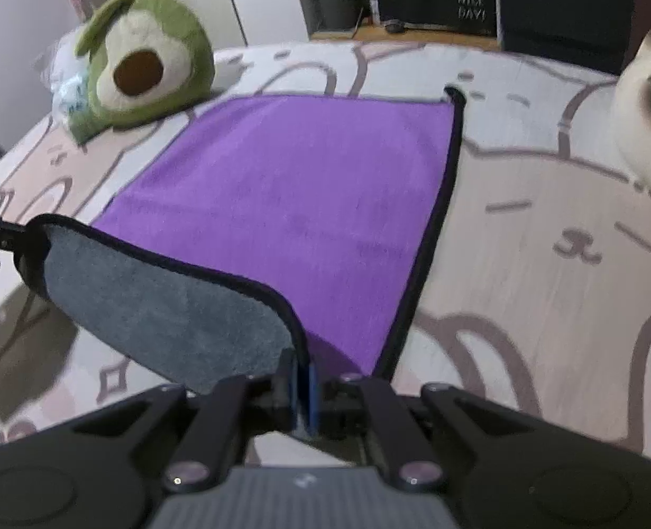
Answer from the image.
Does the camera see the spot at pixel column 58, row 256 at a greater distance than the green avocado plush @ column 141, row 63? Answer yes or no.
Answer:
no
Now determine: the spot at pixel column 48, row 155 or the spot at pixel column 421, row 271, which is farther from the camera?
Answer:
spot at pixel column 48, row 155
Could you tell me how far apart the green avocado plush @ column 141, row 63 and the spot at pixel column 196, row 9 really are, in centimetres? Number only.
Answer:
224.0
Verify: the spot at pixel column 533, row 94 has smaller depth from the camera than the spot at pixel column 420, row 358. Answer yes or no.
Answer:
no
Find the distance between the spot at pixel column 196, row 9 and the camera. I need it in centimetres. Number only.
Answer:
205.1
how far is it the spot at pixel column 48, row 155 to the spot at pixel column 56, row 362
I need it in centimetres. Number only.
Answer:
42.3
How distant is the spot at pixel column 420, row 358 from the spot at pixel column 533, row 94, in centimetres? Number only.
Answer:
32.4
